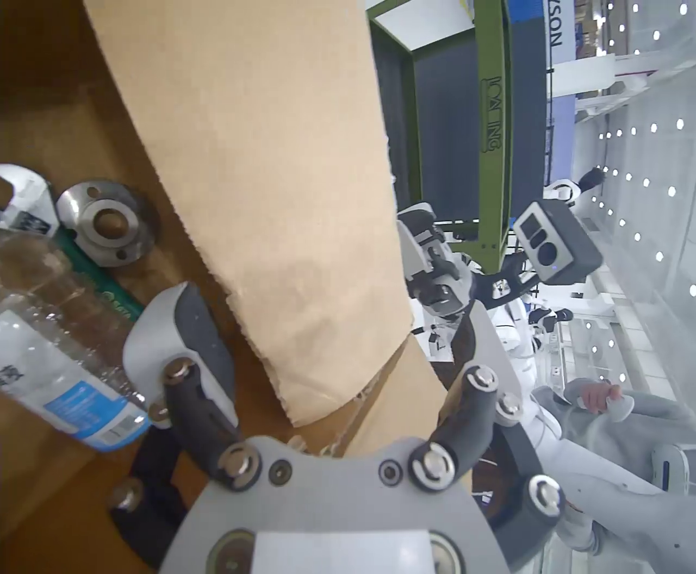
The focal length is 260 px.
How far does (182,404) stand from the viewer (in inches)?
2.69

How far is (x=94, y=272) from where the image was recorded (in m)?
0.167

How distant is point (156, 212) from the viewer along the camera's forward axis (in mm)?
196

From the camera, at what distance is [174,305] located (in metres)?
0.089

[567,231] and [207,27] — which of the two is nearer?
[207,27]

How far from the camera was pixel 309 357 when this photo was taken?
0.472 feet

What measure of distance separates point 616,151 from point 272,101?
229.36 inches

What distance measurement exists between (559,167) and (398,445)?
13.425 feet

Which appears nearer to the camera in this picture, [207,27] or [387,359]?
[207,27]

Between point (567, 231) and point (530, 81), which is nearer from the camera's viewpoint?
point (567, 231)

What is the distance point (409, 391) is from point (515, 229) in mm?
169

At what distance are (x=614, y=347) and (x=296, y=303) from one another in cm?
558.0

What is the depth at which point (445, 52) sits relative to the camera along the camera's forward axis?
2.794ft

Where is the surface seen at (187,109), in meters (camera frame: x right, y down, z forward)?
(-0.055, -0.065, 0.089)

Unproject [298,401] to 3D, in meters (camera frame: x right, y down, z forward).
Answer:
(-0.023, 0.063, 0.146)

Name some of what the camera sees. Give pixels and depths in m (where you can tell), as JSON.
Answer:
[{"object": "round metal flange", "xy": [109, 223], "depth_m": 0.173}, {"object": "clear plastic bottle", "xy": [48, 347]}]

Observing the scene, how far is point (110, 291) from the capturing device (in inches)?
6.91

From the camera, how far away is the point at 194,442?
6.2 cm
